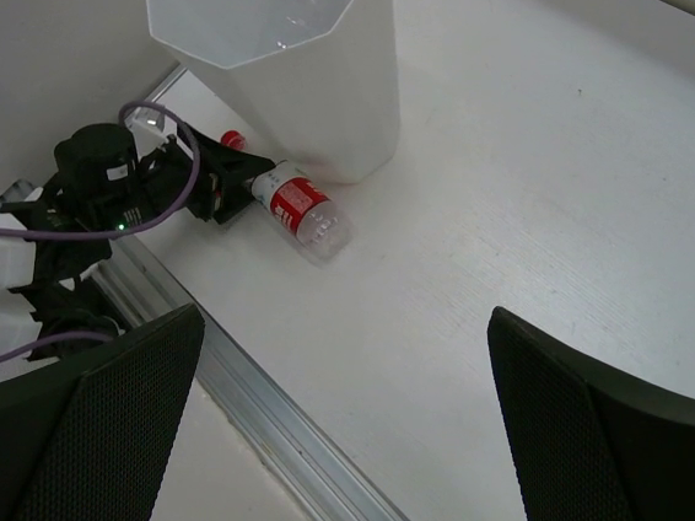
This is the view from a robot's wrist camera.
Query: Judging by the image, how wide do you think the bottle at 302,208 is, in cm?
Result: 6.1 centimetres
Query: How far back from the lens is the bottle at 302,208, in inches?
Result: 22.6 inches
